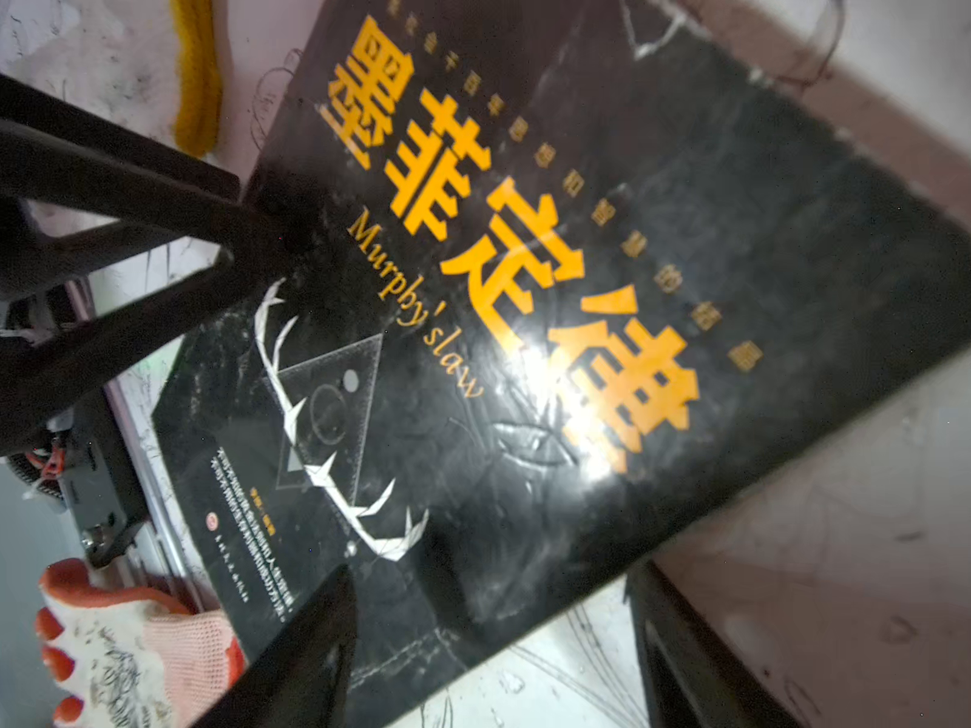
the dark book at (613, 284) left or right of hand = right
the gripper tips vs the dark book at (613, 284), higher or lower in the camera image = lower
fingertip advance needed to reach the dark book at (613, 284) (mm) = 10
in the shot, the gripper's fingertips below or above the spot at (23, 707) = above
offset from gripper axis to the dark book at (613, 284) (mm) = right by 23 and up by 65
